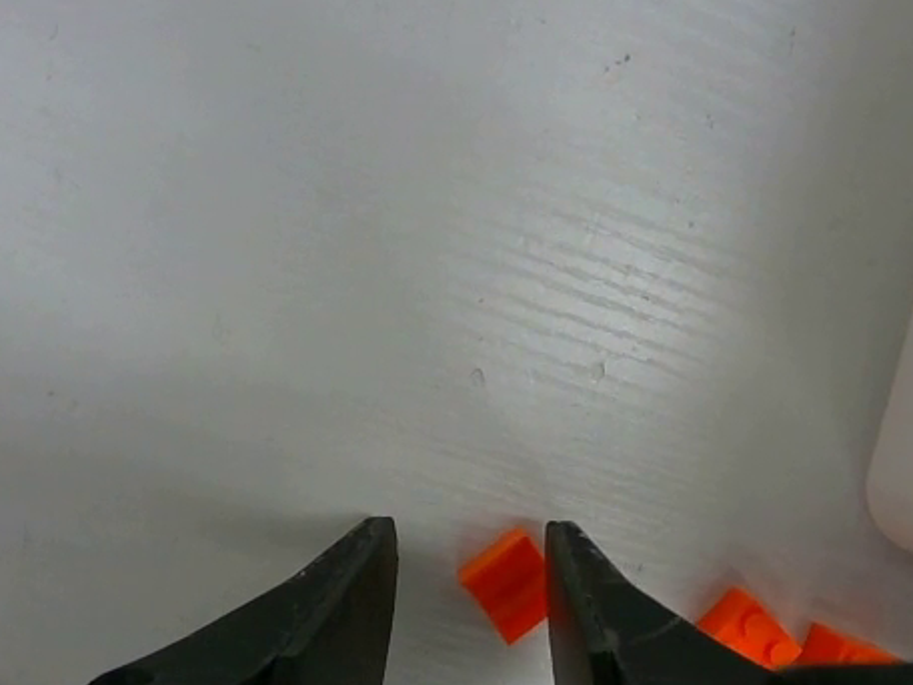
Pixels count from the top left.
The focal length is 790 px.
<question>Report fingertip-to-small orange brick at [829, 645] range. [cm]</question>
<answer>7.5</answer>
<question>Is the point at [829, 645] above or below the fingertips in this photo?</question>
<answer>below</answer>
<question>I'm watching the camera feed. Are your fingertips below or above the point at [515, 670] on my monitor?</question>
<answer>above</answer>
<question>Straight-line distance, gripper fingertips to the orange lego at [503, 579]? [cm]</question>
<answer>1.0</answer>
